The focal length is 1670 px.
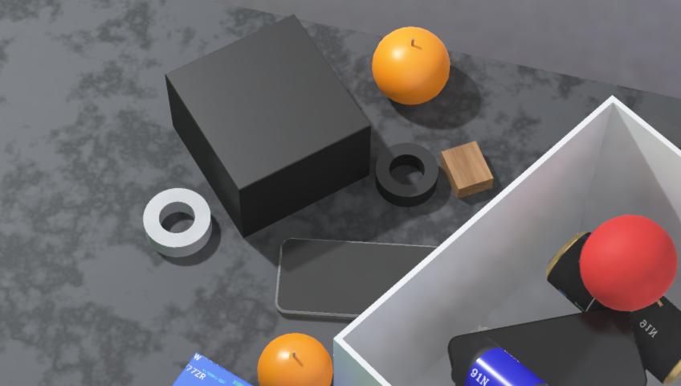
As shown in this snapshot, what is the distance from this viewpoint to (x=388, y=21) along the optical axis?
2.119 m

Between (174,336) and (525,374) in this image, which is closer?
(525,374)

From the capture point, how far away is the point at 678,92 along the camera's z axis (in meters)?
2.094

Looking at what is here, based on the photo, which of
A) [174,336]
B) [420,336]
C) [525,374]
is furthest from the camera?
[174,336]

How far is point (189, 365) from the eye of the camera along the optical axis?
122.1 centimetres

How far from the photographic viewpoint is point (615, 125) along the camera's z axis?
51.66 inches

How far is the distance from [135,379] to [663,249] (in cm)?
46.1

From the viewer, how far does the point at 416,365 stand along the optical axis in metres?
1.380

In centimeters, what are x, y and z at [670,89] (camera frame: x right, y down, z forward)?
(41.5, -13.0, 209.4)

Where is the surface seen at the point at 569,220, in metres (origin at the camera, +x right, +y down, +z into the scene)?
(0.197, 0.024, 1.431)

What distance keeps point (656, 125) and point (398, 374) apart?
0.356 metres

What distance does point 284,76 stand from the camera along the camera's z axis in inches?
57.63

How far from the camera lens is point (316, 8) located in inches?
84.02

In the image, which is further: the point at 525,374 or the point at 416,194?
the point at 416,194

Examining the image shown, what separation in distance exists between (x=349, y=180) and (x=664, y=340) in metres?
0.341

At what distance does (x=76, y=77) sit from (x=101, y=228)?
0.165m

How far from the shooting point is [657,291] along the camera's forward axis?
126.1 cm
